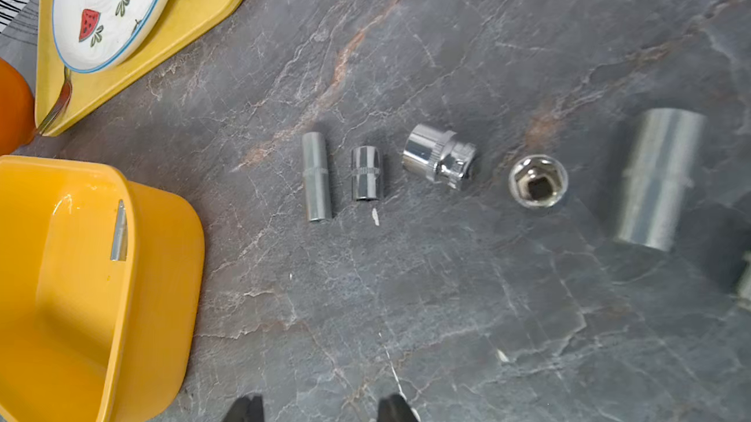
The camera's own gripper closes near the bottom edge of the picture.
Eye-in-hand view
Q1. If the gripper were to line up with the upright socket at [538, 181], would it shift left or right? Answer in a sentence.
A1. In the photo, the upright socket at [538, 181] is found to the right of the gripper.

Q2. Along the gripper's pointing direction, would the upright socket at [538, 181] lie beyond a 4 centimetres advance?
A2. yes

